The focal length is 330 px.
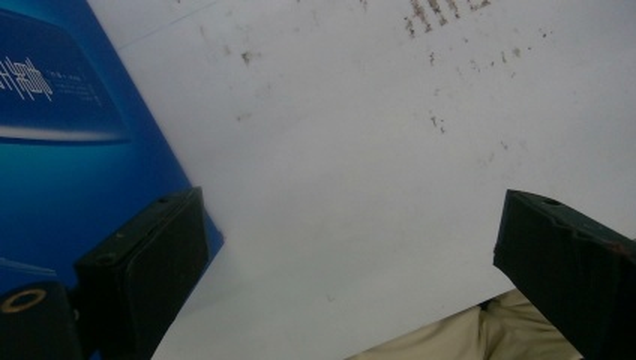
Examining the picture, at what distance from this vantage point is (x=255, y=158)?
24.5 centimetres

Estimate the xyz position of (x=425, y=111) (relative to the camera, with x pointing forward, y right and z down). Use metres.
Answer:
(0.243, 0.080, -0.051)

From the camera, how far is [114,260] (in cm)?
6.0

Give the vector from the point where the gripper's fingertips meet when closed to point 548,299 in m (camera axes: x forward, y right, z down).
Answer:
(-0.033, 0.048, 0.022)

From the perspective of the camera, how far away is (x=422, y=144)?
24.8cm

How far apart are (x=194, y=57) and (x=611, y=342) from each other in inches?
9.85

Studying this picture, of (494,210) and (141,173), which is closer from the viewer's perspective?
(141,173)

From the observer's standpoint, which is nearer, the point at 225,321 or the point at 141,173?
the point at 141,173

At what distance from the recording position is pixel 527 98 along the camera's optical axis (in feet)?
0.80

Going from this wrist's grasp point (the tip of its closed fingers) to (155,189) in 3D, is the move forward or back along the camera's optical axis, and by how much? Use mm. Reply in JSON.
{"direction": "forward", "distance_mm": 83}

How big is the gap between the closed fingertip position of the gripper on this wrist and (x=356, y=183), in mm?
140

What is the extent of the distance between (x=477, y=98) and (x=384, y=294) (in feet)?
0.57

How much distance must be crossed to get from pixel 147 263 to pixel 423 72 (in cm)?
22.6

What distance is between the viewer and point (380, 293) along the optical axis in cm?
27.3

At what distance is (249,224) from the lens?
25.6 cm

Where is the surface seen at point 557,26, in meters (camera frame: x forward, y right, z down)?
(0.234, 0.173, -0.112)

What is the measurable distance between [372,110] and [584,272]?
188mm

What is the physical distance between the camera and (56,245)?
11.9 cm

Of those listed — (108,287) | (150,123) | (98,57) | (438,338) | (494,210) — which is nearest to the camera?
(108,287)

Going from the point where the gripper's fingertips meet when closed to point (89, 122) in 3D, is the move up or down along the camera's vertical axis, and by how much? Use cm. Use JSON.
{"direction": "up", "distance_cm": 3.7}

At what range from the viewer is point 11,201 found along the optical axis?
0.361ft

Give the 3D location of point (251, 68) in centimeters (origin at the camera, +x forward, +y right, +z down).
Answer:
(23.2, -4.8, -8.0)

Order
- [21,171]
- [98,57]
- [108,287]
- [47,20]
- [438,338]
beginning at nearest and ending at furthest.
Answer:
[108,287] → [21,171] → [47,20] → [98,57] → [438,338]

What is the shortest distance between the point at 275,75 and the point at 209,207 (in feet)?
0.37

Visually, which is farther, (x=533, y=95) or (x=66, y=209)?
(x=533, y=95)

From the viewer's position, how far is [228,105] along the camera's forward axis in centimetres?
23.7

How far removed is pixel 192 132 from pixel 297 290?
0.15 meters
